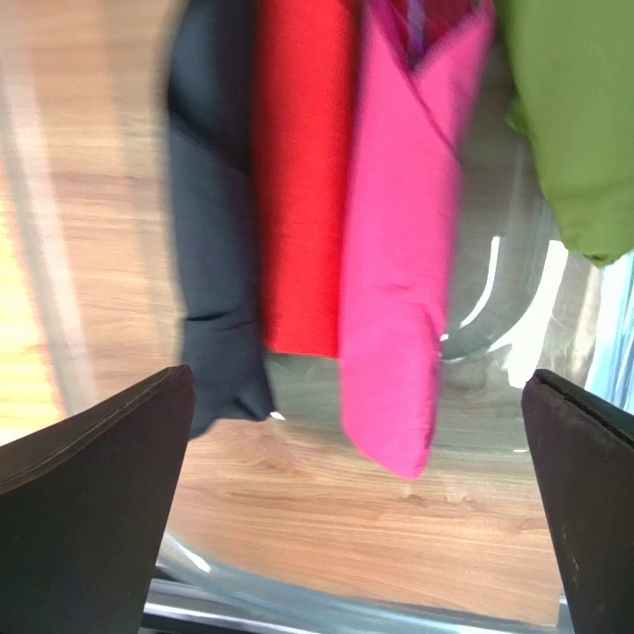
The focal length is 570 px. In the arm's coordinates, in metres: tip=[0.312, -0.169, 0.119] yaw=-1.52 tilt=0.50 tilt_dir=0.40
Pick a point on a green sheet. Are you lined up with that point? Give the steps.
Green sheet: pixel (588, 45)
Spot straight below the gripper: (389, 290)
Offset right in the image ≈ 0.058 m
Offset up in the image ≈ 0.080 m
Image right, in the arm's axes = (cos(yaw), sin(yaw)) = (cos(-1.52), sin(-1.52)) = (0.051, -0.999)
Image up, in the arm's axes = (-sin(yaw), cos(yaw)) = (0.999, 0.051)
Move = offset right × image right + offset up × image up = 0.058 × (0.051, -0.999) + 0.080 × (0.999, 0.051) = (0.083, -0.054) m
Goal = tip + move = (0.312, -0.169) + (0.083, -0.054) = (0.395, -0.223) m
Distance to move = √(0.083² + (-0.054)²) = 0.099 m
Lined up (within 0.02 m)? 0.099 ≥ 0.02, so no
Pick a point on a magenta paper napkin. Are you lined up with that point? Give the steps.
Magenta paper napkin: pixel (416, 99)
Spot straight below the gripper: (389, 290)
Offset right in the image ≈ 0.008 m
Offset up in the image ≈ 0.066 m
Image right, in the arm's axes = (cos(yaw), sin(yaw)) = (cos(-1.52), sin(-1.52)) = (0.051, -0.999)
Image up, in the arm's axes = (-sin(yaw), cos(yaw)) = (0.999, 0.051)
Move = offset right × image right + offset up × image up = 0.008 × (0.051, -0.999) + 0.066 × (0.999, 0.051) = (0.066, -0.005) m
Goal = tip + move = (0.312, -0.169) + (0.066, -0.005) = (0.378, -0.174) m
Distance to move = √(0.066² + (-0.005)²) = 0.066 m
Lined up (within 0.02 m)? 0.066 ≥ 0.02, so no
